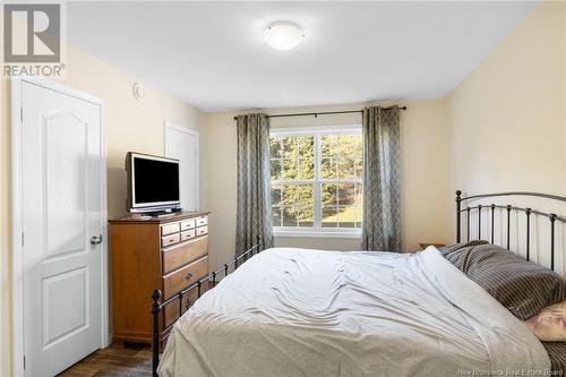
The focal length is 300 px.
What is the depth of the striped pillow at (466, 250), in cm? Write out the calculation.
Edge pixels: (459, 268), (488, 241)
Actual span ≈ 28.6 cm
Apparent span = √((488 - 459)² + (268 - 241)²) = 40 px
Depth = focal length · actual span / apparent span = 300 · 28.6 / 40 = 214.5 cm
